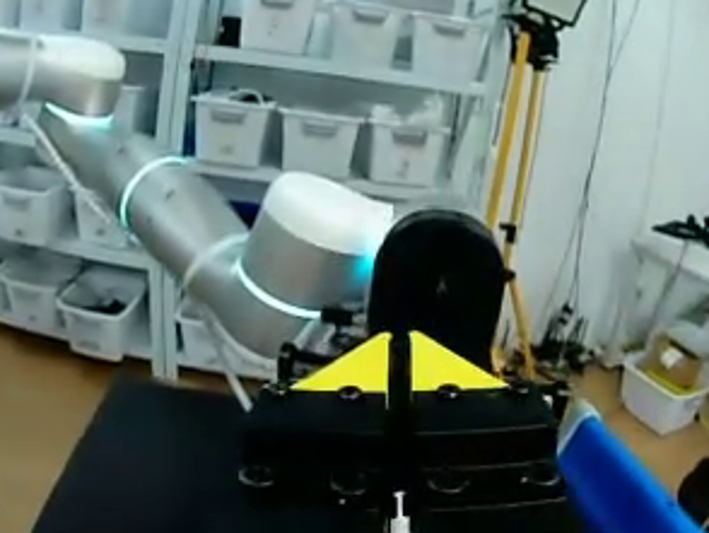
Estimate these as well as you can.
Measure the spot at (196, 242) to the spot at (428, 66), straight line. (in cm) 154.0 cm
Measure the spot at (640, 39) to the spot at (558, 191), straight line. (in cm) 99.3 cm
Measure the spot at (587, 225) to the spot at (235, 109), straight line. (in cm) 193.6 cm
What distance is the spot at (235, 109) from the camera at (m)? 1.663 m
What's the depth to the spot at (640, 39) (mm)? 2265 mm
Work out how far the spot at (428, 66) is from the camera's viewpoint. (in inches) 69.3 in
